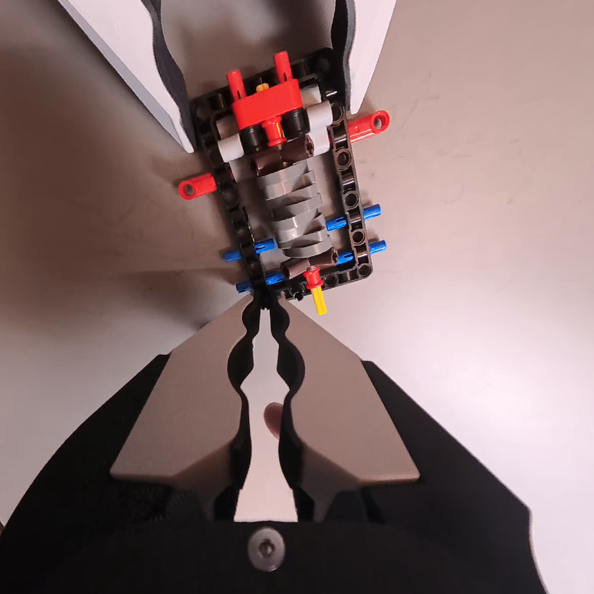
the spot at pixel column 22, row 140 depth estimate: 5.2 inches
depth to the spot at pixel column 123, row 185: 5.6 inches
distance from camera to the spot at pixel column 333, row 331: 6.8 inches
the spot at pixel column 533, row 487 camera range: 8.7 inches
d_depth(the spot at pixel column 412, row 379, the spot at pixel column 499, row 149): 1.5 inches
